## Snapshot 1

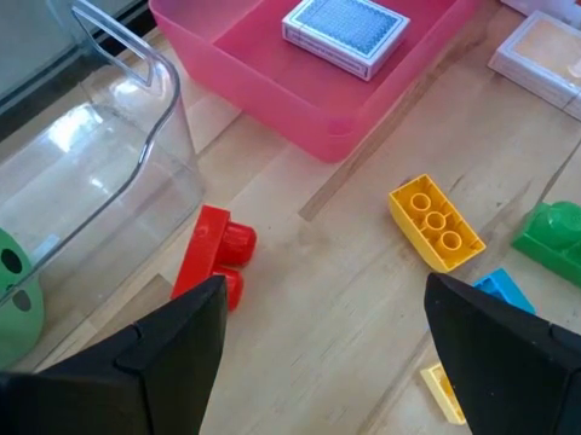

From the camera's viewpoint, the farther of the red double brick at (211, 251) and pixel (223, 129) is pixel (223, 129).
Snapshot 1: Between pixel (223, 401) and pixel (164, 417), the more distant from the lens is pixel (223, 401).
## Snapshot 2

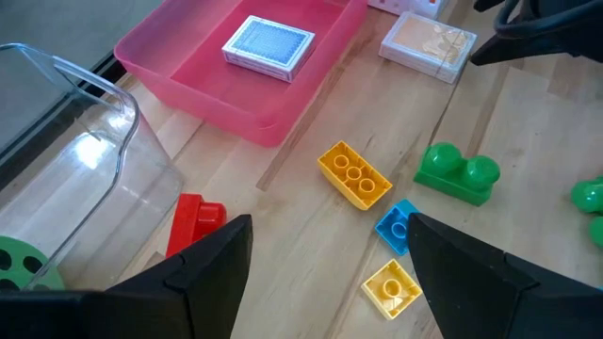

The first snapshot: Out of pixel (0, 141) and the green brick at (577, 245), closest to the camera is the green brick at (577, 245).
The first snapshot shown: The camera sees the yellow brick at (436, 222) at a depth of 262 mm.
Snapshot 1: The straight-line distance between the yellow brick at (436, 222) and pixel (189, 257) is 162 mm.
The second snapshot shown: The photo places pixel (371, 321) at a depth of 238 mm.
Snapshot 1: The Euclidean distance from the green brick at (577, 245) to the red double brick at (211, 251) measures 231 mm.
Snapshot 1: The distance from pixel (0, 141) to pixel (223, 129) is 182 mm.
